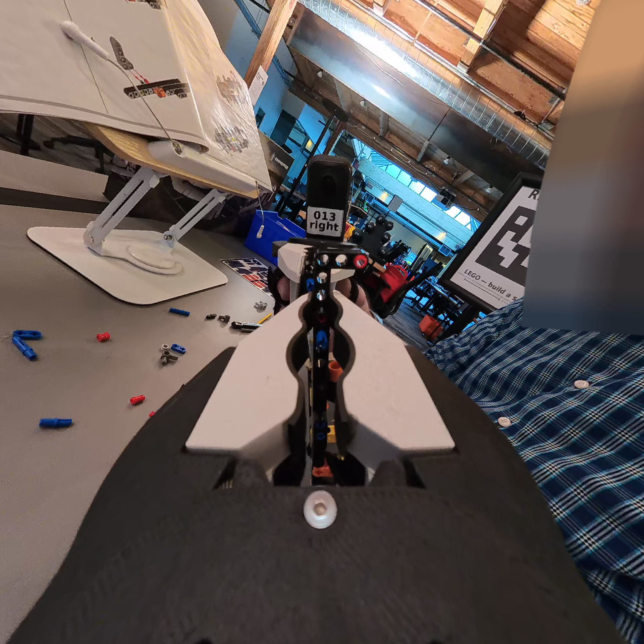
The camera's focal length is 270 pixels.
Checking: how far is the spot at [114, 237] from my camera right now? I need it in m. 0.413 metres
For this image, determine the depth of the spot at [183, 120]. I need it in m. 0.273 metres
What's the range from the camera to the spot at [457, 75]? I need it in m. 3.195 metres
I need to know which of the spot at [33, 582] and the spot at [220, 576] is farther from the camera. the spot at [33, 582]
